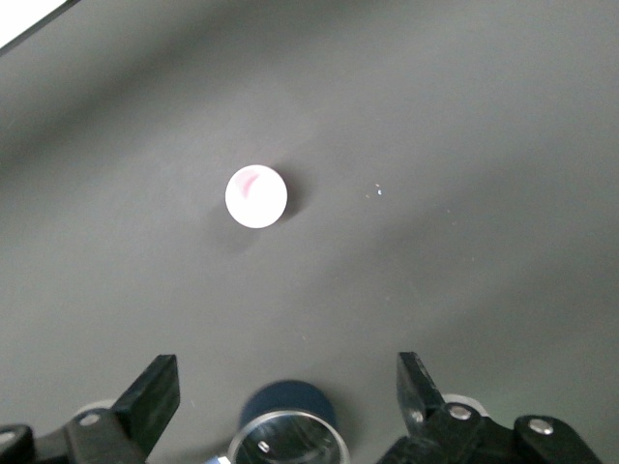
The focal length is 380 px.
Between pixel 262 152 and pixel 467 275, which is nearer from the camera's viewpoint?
pixel 262 152

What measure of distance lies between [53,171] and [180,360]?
0.334 m

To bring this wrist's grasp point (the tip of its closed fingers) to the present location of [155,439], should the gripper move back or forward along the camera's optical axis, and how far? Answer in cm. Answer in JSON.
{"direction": "back", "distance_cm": 3.7}

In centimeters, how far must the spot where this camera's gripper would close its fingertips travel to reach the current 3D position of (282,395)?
45.2

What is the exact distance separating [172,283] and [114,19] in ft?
1.222

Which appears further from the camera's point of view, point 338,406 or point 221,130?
point 338,406

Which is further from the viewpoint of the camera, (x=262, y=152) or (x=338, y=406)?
(x=338, y=406)

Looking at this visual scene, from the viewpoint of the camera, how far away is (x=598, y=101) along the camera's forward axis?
1.820 ft

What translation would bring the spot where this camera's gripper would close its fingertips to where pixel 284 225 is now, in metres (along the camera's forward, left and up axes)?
(0.397, 0.031, 0.078)

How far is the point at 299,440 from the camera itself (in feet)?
1.797

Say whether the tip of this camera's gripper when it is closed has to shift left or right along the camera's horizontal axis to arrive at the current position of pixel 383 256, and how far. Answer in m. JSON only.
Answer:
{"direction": "right", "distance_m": 0.120}

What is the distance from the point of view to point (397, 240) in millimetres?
575

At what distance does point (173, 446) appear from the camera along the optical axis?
2.009 feet

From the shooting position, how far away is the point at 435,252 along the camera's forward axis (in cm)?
58.1

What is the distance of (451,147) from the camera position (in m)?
0.554

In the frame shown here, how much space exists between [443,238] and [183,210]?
395 mm

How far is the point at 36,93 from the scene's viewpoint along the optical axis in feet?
1.667

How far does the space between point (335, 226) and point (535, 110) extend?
34.4cm

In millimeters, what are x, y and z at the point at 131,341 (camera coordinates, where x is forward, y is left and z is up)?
(578, 281, -164)

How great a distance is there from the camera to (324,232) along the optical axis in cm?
56.6

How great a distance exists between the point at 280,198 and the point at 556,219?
437 millimetres

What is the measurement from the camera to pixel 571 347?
0.624 meters

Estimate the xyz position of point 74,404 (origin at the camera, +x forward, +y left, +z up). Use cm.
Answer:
(59.1, 37.8, -26.8)

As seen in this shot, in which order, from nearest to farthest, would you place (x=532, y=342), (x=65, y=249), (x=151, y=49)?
(x=151, y=49) < (x=65, y=249) < (x=532, y=342)

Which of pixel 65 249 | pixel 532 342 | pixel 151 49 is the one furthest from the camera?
pixel 532 342

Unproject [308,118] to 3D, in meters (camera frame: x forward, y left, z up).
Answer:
(0.535, 0.006, 0.168)

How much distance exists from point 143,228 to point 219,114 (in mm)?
200
